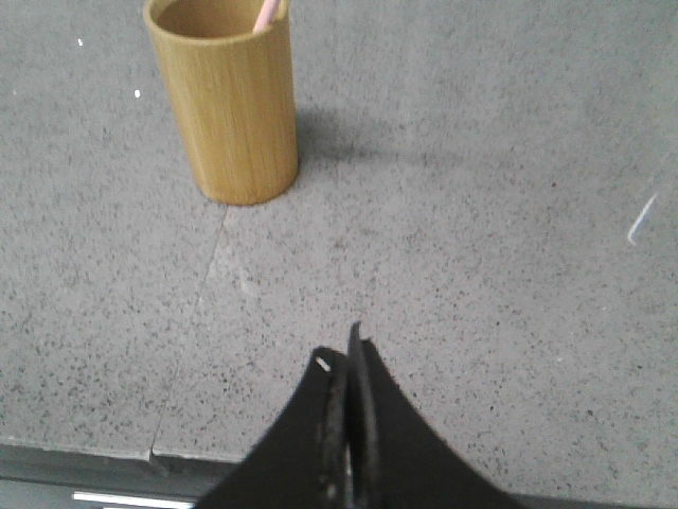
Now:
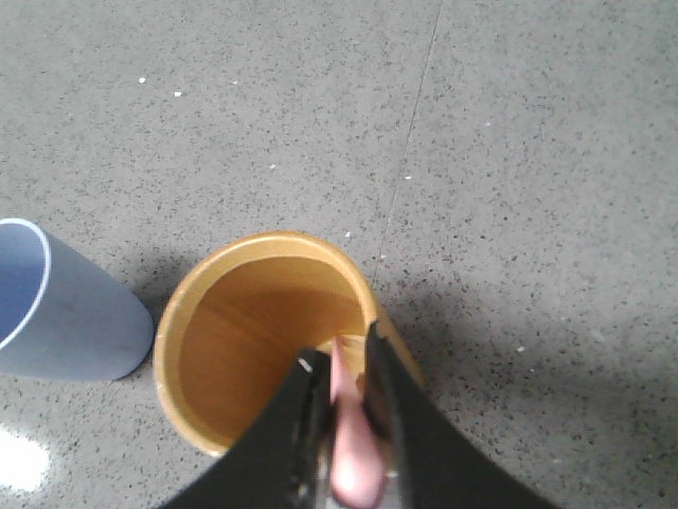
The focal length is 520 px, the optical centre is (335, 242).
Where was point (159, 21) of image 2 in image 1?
out of view
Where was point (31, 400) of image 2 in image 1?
out of view
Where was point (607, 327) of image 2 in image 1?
[408, 123]
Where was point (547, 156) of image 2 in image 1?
[370, 49]
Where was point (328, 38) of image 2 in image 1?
out of view
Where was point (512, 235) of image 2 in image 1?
[351, 85]
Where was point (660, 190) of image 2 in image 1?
[434, 64]
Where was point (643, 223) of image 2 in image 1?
[426, 78]
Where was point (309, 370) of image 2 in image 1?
on the gripper
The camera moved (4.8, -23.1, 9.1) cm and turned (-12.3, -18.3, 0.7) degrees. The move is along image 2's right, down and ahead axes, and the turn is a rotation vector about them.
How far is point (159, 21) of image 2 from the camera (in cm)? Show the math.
Match in image 1: out of view, so can't triangulate
Estimated depth ~ 49.4 cm
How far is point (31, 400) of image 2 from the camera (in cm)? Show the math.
Match in image 1: out of view, so can't triangulate
Estimated depth ~ 35.4 cm
